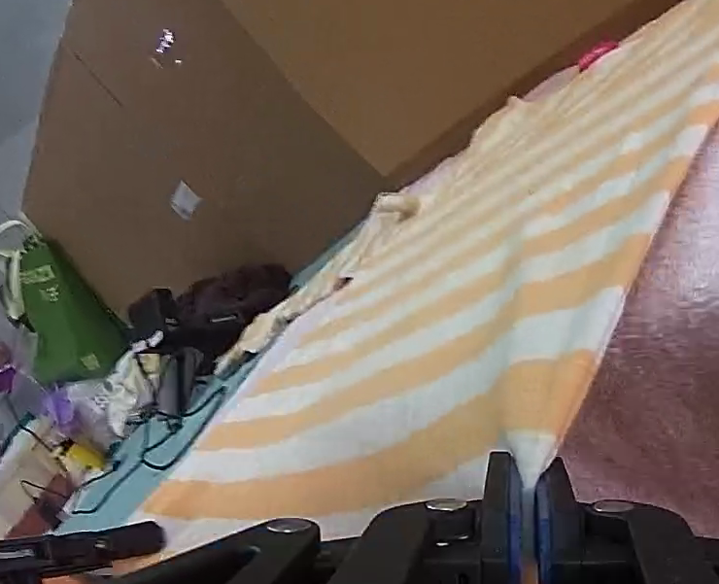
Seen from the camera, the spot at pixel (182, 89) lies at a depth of 931 mm.
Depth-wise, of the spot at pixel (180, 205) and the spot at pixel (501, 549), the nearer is the spot at pixel (501, 549).
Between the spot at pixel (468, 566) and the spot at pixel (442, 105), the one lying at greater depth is the spot at pixel (442, 105).
